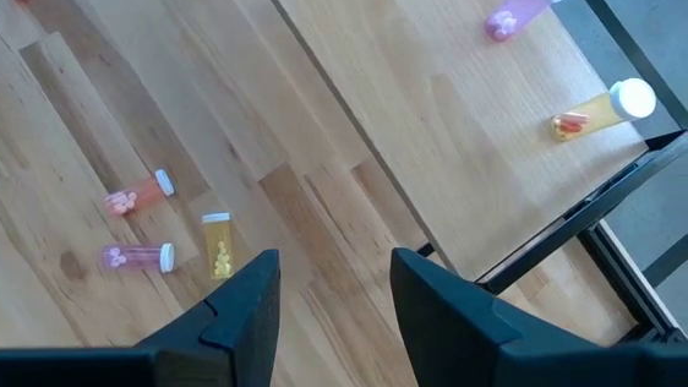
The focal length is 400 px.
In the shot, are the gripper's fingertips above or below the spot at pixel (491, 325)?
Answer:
above
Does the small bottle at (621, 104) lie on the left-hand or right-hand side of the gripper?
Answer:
right
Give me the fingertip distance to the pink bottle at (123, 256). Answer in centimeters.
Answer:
33.9 cm
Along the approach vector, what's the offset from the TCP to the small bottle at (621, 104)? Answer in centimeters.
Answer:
15.6 cm
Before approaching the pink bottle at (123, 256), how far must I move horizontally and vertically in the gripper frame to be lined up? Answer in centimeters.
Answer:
left 19.0 cm; down 13.6 cm
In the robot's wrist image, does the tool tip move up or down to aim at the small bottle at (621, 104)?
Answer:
up
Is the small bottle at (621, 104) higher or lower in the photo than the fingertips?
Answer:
higher
